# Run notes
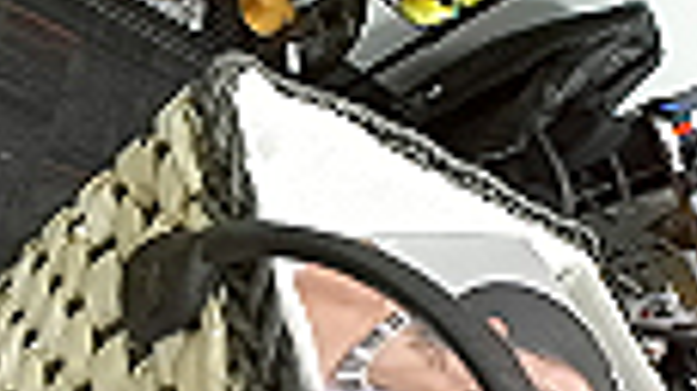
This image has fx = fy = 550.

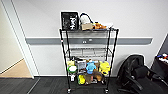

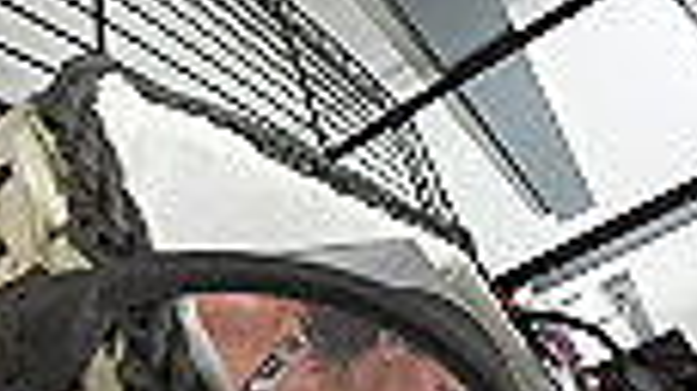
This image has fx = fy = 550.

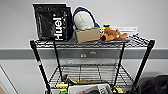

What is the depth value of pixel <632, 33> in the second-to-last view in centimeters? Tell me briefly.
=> It's 96.4 cm away.
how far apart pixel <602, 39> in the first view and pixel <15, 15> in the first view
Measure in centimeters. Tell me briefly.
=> Roughly 118.8 cm.
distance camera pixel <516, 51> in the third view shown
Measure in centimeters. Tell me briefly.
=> About 82.2 cm from the camera.
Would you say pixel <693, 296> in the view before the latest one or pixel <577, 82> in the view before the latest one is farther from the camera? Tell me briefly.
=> pixel <693, 296> in the view before the latest one
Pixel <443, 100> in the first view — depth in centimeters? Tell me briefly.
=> Maybe 136.9 cm.
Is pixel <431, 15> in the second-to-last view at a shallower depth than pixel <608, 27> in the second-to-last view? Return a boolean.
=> True
